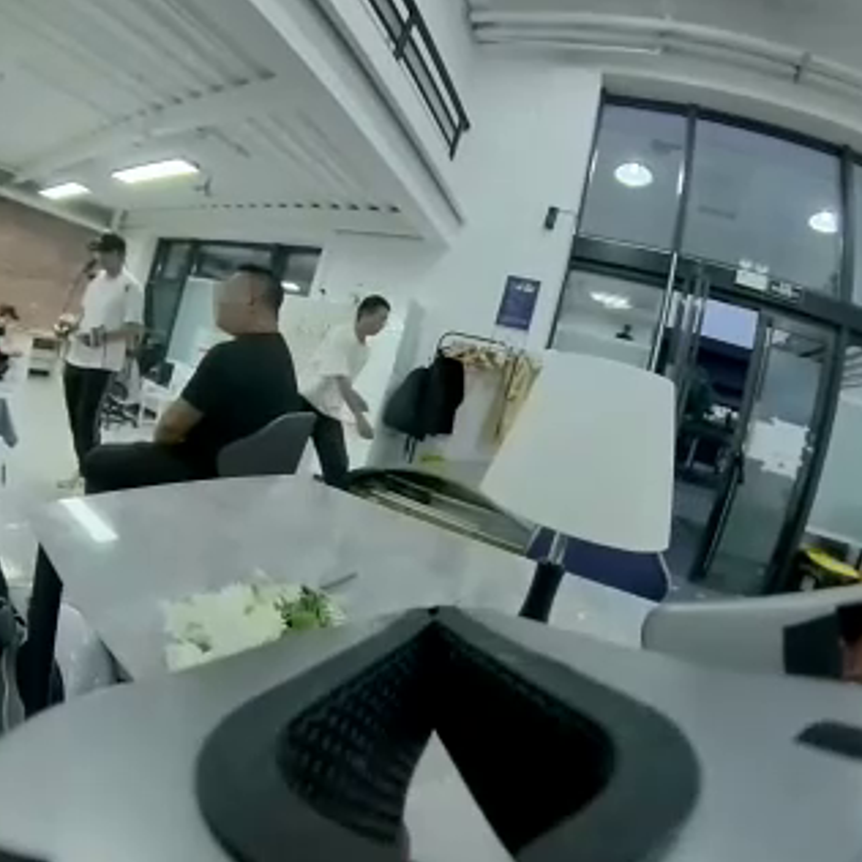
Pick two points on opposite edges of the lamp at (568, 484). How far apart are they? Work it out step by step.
Real span ≈ 19.0 cm
Opposite edges: (484, 481), (672, 489)
Apparent span = √((672 − 484)² + (489 − 481)²) = 188 px
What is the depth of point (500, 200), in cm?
348.9
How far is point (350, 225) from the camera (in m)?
3.952
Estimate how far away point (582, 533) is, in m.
0.340
